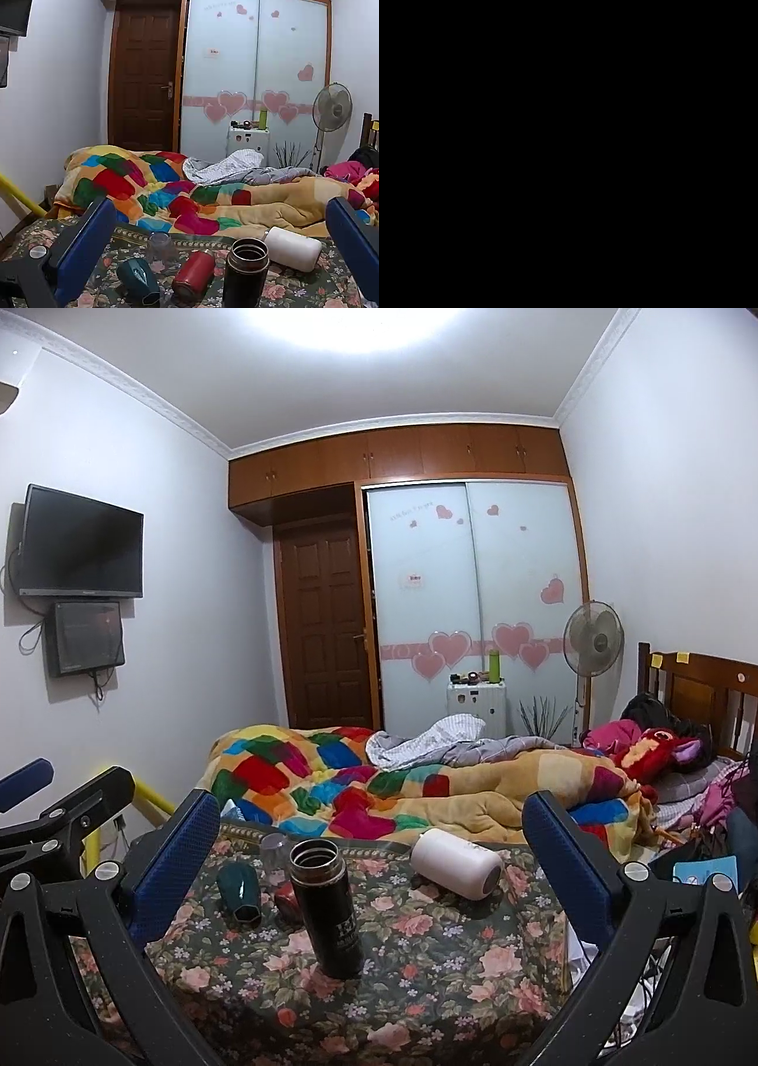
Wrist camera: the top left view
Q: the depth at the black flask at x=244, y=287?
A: 321 millimeters
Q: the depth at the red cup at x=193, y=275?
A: 470 millimeters
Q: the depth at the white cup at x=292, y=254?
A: 509 millimeters
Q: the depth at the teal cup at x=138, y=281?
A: 447 millimeters
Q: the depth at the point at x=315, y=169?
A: 2249 millimeters
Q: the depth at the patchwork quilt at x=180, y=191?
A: 1127 millimeters
